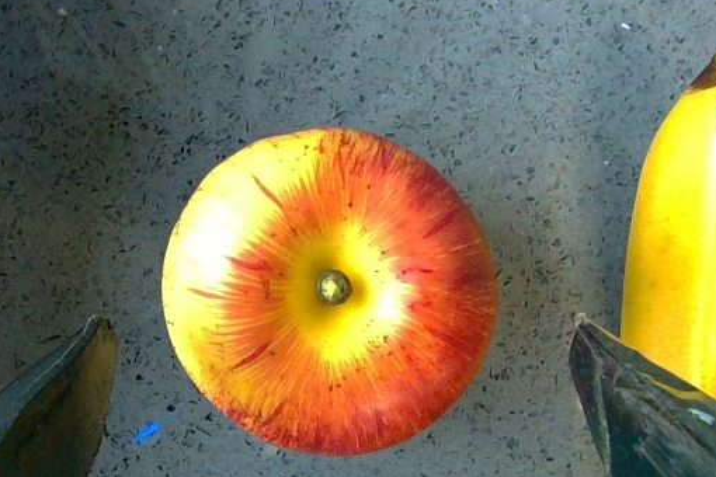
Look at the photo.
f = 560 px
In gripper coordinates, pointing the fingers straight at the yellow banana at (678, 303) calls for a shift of 98 mm to the right and 26 mm down.
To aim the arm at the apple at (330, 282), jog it 0 mm to the left and 4 mm up.
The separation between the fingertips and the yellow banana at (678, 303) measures 110 mm.
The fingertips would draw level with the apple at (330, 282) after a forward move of 11 mm.
